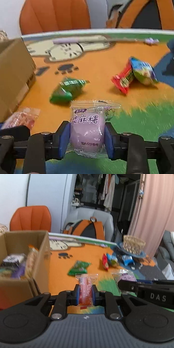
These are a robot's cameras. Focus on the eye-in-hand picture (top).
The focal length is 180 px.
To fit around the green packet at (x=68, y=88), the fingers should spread 3.4 cm.
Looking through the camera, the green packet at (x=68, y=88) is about 28.2 cm away.
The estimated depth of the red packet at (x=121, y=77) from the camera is 28.5 cm.
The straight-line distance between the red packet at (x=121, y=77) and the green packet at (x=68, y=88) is 8.6 cm.
